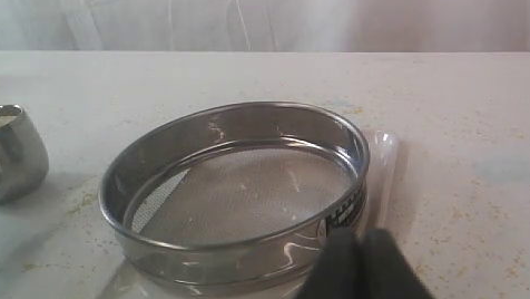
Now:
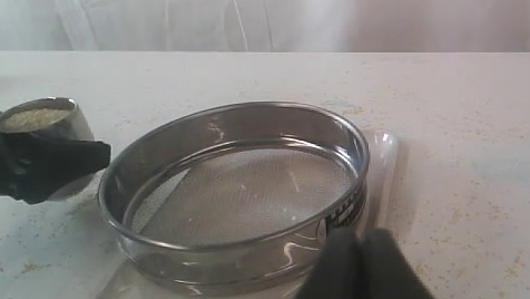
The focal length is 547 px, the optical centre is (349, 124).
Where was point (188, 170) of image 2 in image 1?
[188, 170]
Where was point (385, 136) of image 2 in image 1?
[385, 136]
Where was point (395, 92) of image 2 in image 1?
[396, 91]
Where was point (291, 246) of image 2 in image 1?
[291, 246]
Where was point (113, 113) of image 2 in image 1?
[113, 112]
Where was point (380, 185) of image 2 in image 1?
[380, 186]
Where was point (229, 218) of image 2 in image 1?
[229, 217]
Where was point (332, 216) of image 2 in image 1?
[332, 217]
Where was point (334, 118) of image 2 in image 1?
[334, 118]
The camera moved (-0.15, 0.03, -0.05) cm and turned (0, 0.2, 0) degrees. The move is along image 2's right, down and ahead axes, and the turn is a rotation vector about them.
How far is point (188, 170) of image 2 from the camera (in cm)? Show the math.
Same point in image 1: (188, 170)
Lens distortion: small
Corrected for the turn = (188, 170) rotated by (0, -0.2, 0) degrees = (186, 170)
Parallax in x = 186 - 188 = -2 px, too small to triangulate
Depth ~ 52.0 cm
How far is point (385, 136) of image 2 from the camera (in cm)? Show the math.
Same point in image 1: (385, 136)
Lens distortion: small
Corrected for the turn = (385, 136) rotated by (0, -0.2, 0) degrees = (383, 136)
Parallax in x = 383 - 385 = -2 px, too small to triangulate
Depth ~ 54.7 cm
